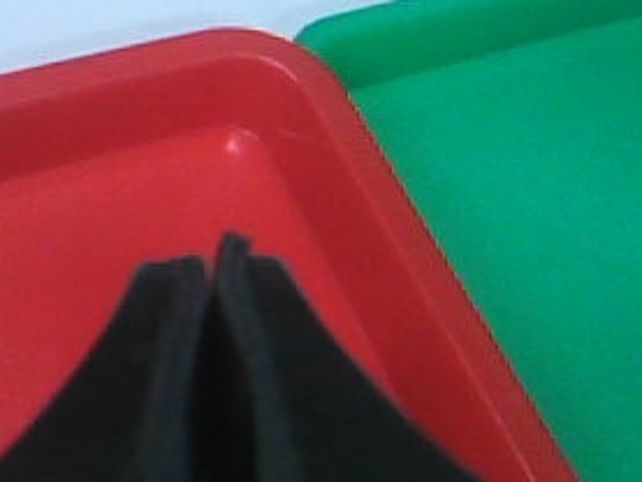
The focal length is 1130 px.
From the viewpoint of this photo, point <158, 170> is forty centimetres away.
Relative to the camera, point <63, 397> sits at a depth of nine centimetres.
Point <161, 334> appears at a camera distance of ten centimetres.
